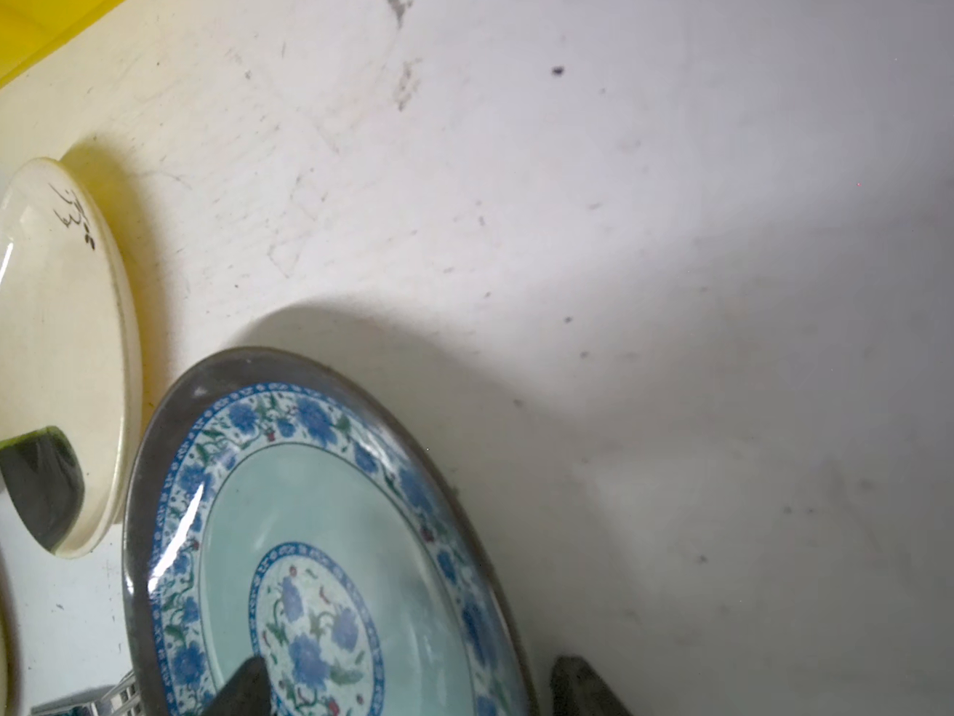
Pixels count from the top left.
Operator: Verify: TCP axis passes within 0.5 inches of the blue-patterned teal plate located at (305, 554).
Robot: No.
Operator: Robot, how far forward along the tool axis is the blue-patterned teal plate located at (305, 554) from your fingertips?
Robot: Approximately 42 millimeters.
